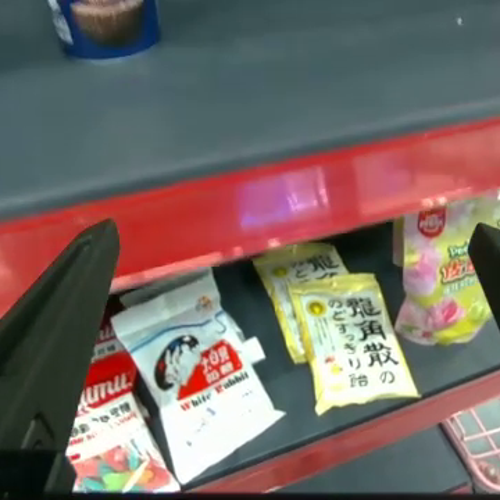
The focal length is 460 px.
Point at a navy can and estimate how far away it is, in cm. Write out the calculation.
Position in the image: (107, 28)
Edge pixels: (56, 29), (159, 29)
Span in the image = 159 - 56 = 103 px
Real span: about 6.5 cm
Depth = focal length * real span / span in the image = 460 * 6.5 / 103 = 29.0 cm
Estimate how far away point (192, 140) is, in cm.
22.5
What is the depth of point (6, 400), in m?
0.075
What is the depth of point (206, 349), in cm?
56.1
